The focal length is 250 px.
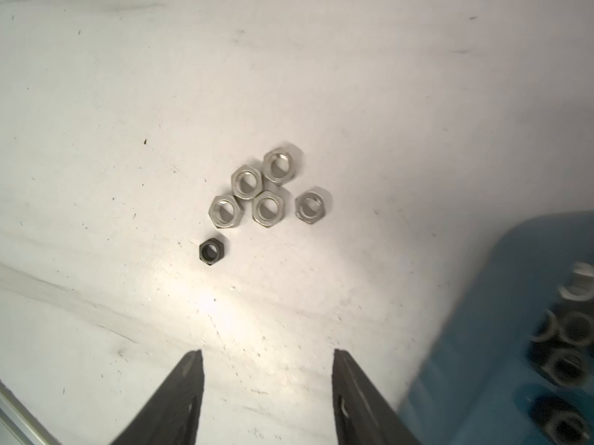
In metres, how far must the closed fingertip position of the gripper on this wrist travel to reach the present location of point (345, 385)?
0.03

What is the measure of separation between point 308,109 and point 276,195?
0.212 feet

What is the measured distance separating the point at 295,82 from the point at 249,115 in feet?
0.14

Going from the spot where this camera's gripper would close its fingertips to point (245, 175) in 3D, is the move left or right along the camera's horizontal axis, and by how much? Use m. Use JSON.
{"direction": "left", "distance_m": 0.031}

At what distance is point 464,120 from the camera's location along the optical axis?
7.35 inches

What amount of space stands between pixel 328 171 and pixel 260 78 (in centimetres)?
8.5

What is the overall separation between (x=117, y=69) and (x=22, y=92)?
0.310 ft

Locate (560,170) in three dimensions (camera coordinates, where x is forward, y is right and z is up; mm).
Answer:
(185, 174, 33)

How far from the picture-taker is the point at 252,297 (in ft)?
0.64

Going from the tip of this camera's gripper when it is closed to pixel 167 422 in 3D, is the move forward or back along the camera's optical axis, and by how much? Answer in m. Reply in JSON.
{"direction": "back", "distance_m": 0.032}

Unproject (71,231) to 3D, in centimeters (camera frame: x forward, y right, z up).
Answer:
(19.9, -19.8, -0.7)

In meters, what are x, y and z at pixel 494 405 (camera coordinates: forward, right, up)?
(0.190, 0.137, -0.120)

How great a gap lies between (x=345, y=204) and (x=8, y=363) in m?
0.33

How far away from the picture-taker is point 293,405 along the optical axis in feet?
0.64

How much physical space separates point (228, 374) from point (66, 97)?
0.26 m

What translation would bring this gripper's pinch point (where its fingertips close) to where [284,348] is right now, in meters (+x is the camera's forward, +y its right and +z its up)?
(0.100, -0.001, -0.041)

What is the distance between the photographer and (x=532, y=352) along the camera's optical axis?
184mm

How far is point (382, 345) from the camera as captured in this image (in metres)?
0.19

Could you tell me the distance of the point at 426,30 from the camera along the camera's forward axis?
0.612 ft

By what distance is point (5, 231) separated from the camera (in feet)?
0.66

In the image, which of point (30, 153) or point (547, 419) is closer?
point (547, 419)

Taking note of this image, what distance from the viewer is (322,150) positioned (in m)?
0.19

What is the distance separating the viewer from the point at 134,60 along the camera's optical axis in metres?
0.19
